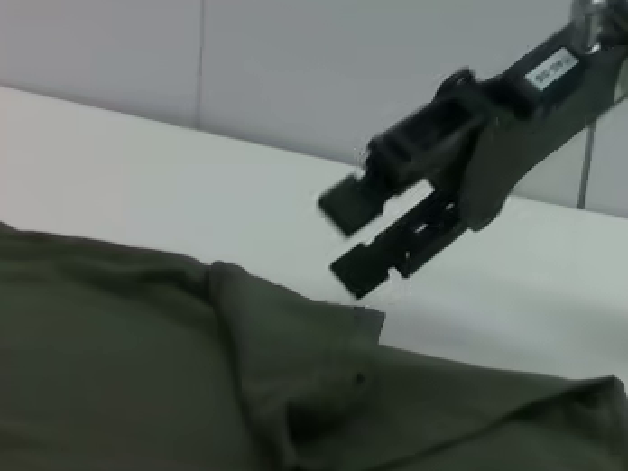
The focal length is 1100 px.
range to the spot at pixel [62, 248] (inches): 26.3
lens-to-spot at pixel [118, 195] distance (inches): 31.8
the spot at pixel [134, 188] distance from the spot at pixel [62, 248] (inches): 6.5
